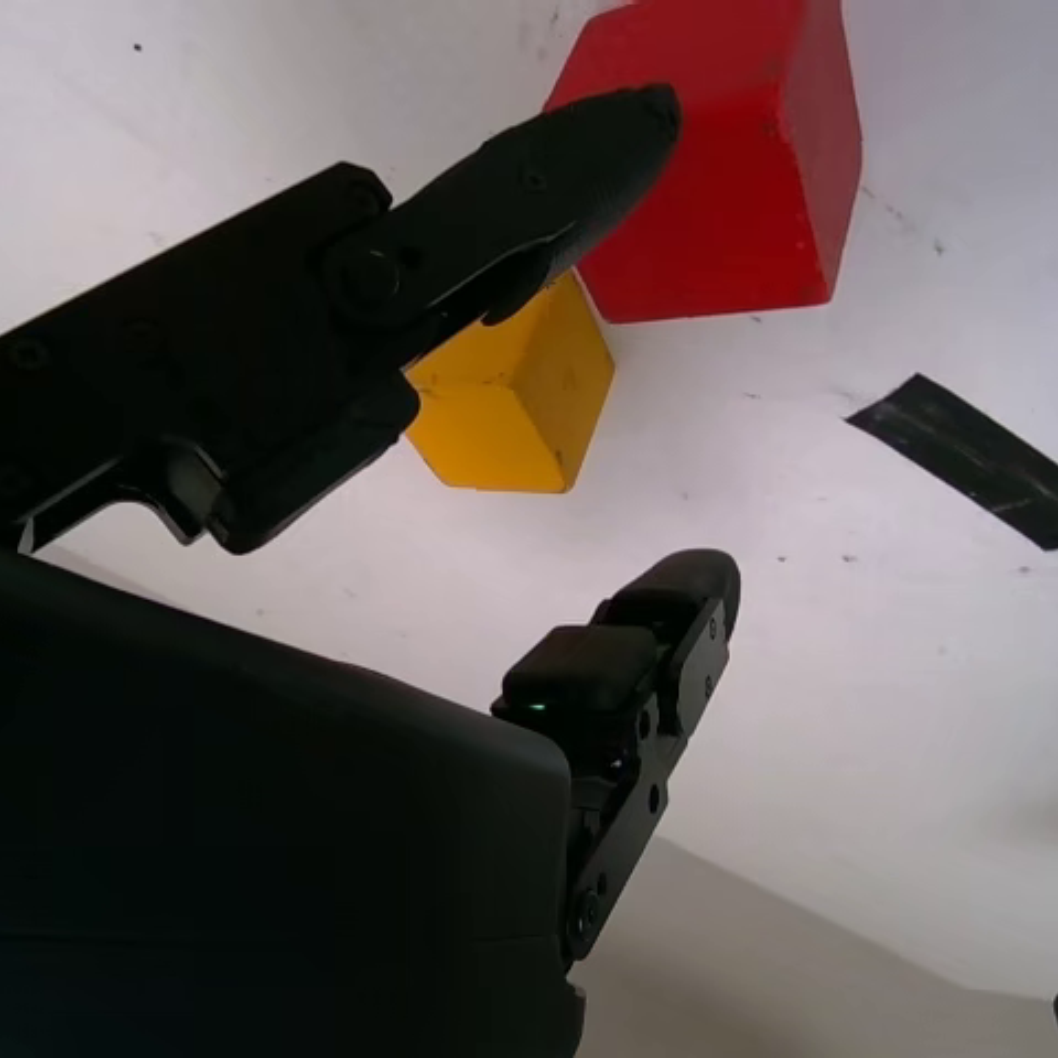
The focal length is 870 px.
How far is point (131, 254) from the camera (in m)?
0.31
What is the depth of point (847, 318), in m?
0.23
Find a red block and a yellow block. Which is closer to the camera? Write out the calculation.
Red block: pixel (741, 179), depth ≈ 14.8 cm
Yellow block: pixel (508, 408), depth ≈ 22.8 cm
Compare the depths: 14.8 < 22.8
Closer: red block
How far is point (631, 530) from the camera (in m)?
0.35
